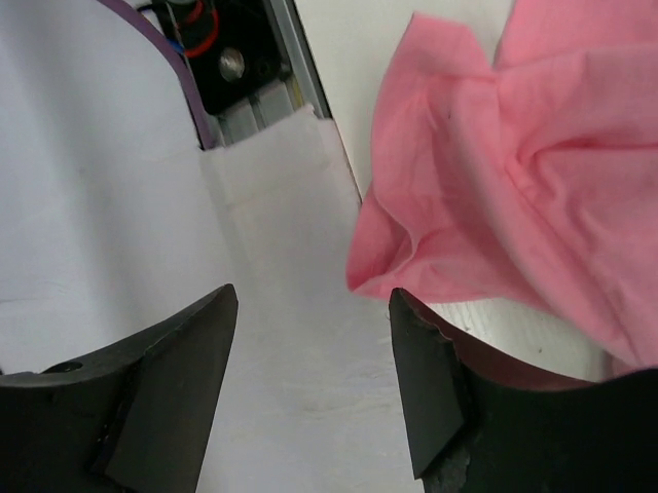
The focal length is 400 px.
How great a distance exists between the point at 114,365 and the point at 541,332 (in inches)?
7.96

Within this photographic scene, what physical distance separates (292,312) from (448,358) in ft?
0.651

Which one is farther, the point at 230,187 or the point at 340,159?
the point at 230,187

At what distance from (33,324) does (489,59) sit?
1.654 ft

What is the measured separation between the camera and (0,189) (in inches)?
17.05

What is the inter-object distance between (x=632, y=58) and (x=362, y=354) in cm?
20.5

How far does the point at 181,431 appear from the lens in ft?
0.318

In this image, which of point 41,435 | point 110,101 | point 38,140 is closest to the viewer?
point 41,435

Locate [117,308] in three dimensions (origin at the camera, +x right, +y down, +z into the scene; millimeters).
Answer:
(-196, 52, 371)

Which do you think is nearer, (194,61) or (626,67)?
(626,67)

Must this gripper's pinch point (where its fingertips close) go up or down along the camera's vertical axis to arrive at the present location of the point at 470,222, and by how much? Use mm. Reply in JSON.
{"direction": "up", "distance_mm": 33}

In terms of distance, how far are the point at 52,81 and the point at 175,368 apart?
39.8 centimetres

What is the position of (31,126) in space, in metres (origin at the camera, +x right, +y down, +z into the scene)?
(-0.294, -0.124, 0.393)

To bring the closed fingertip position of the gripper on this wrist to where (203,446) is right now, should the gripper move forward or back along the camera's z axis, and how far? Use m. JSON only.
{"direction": "back", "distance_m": 0.035}

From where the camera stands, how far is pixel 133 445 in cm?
7.3

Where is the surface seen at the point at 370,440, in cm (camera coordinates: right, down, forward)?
(2.7, 12.4, 26.4)

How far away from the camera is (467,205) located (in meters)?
0.211

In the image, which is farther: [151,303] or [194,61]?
[151,303]

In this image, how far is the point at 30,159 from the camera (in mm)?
402

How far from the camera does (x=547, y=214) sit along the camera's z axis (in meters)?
0.189

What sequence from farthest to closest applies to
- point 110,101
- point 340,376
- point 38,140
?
1. point 38,140
2. point 110,101
3. point 340,376

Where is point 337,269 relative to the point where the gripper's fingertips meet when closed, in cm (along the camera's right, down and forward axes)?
(1.2, -0.6, 10.6)

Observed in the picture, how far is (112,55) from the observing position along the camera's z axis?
325 mm

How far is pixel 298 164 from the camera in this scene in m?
0.257

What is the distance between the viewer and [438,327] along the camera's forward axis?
107mm

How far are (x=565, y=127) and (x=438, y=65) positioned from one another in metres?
0.067

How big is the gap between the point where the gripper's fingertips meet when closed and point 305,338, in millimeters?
133
